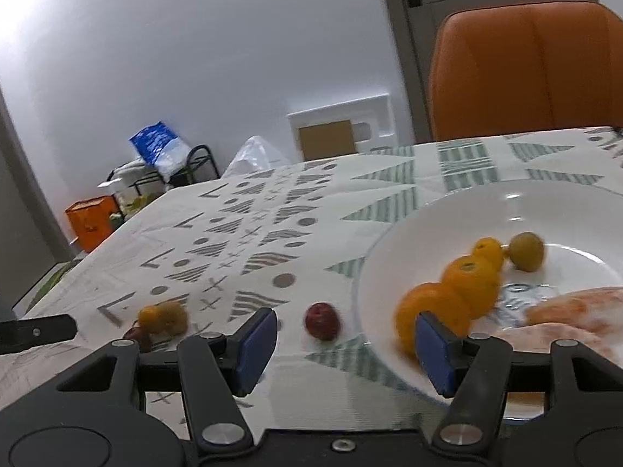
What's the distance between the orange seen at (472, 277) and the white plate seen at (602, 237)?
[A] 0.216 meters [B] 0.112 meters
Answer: B
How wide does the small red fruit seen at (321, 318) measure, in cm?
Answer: 2.3 centimeters.
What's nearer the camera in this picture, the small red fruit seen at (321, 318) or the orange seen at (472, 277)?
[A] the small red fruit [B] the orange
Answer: B
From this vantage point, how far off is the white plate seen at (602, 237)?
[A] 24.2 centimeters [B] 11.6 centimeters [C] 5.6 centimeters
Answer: A
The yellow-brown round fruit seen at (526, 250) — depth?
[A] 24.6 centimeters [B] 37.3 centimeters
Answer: A
